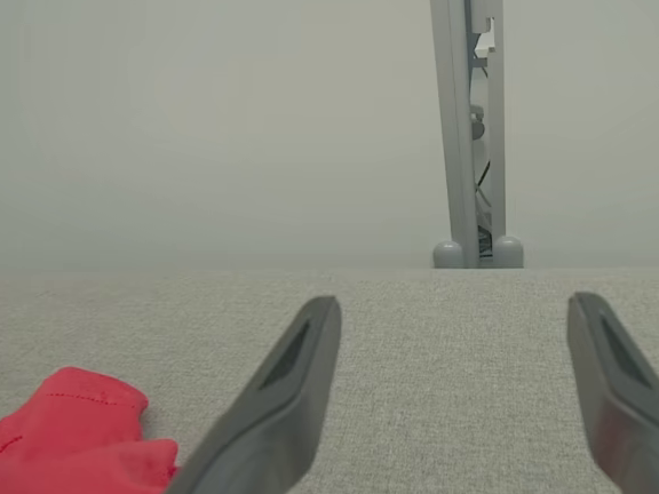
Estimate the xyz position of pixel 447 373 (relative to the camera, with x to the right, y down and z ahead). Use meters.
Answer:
(0.064, 0.069, 0.302)

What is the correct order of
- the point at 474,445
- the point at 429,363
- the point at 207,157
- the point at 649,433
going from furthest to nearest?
the point at 207,157 > the point at 429,363 > the point at 474,445 > the point at 649,433

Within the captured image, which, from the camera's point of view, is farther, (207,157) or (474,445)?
(207,157)

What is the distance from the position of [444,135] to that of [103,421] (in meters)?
0.484

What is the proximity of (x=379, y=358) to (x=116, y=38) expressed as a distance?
54.5cm

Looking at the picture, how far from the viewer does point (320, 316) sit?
102mm

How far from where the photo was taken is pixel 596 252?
2.177 feet

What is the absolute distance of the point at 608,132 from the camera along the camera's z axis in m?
0.594

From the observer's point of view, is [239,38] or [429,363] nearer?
[429,363]

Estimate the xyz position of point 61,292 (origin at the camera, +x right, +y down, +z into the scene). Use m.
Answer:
(-0.202, 0.035, 0.484)

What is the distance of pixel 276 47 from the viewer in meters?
0.655

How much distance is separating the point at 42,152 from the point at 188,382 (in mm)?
567

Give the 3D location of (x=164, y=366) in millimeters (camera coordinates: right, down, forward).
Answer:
(-94, 70, 354)

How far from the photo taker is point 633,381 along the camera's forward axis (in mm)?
78

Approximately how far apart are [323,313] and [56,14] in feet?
2.369

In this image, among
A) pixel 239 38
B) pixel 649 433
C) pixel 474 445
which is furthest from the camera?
pixel 239 38

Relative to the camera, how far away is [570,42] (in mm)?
567

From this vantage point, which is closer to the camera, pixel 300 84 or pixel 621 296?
pixel 621 296

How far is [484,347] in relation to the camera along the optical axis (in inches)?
12.50

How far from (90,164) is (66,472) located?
64.8 centimetres

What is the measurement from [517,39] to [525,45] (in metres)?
0.011

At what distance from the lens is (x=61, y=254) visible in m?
0.862

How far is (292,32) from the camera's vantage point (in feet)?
2.105
